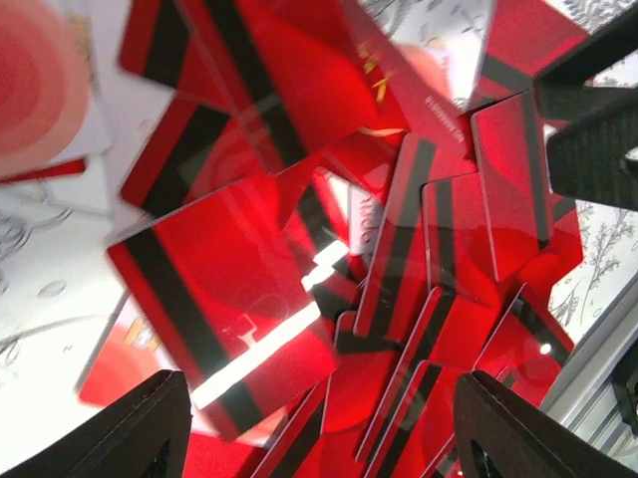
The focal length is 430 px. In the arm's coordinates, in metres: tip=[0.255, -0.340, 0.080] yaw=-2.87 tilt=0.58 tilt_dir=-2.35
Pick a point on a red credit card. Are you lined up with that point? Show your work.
Red credit card: at (241, 333)
Going straight down, the gripper lands at: (231, 310)
Gap right in the image ≈ 0.004 m
Gap up in the image ≈ -0.009 m
Image right, in the arm's axes = (cos(yaw), sin(yaw)) = (cos(-2.87), sin(-2.87)) = (-0.963, -0.268)
Image up, in the arm's axes = (-sin(yaw), cos(yaw)) = (0.268, -0.963)
Move = gap right × image right + gap up × image up = 0.004 × (-0.963, -0.268) + (-0.009) × (0.268, -0.963) = (-0.006, 0.008) m
Target = tip + move = (0.255, -0.340) + (-0.006, 0.008) = (0.249, -0.332) m
Length of the move = √((-0.006)² + 0.008²) = 0.010 m
Lined up (within 0.02 m)? 0.010 < 0.02, so yes
